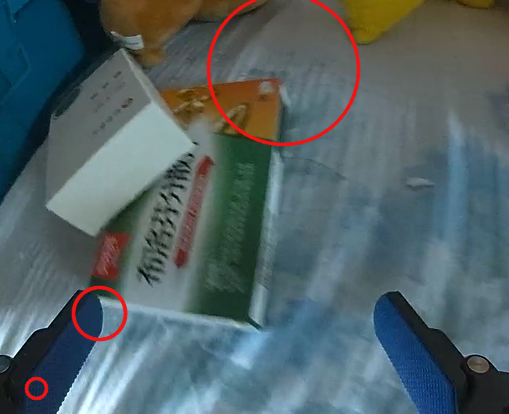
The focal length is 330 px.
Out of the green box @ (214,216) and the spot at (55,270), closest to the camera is the green box @ (214,216).
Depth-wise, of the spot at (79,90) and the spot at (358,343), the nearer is the spot at (358,343).
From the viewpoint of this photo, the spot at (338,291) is 14 cm away.
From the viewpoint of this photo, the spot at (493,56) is 20 cm away.
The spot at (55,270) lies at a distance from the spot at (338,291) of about 17 cm.
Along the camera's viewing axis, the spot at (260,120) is 18 cm out.
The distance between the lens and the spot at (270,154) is 17 cm.
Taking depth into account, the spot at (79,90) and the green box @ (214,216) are 14 cm apart.
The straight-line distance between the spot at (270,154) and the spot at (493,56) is 21 cm.
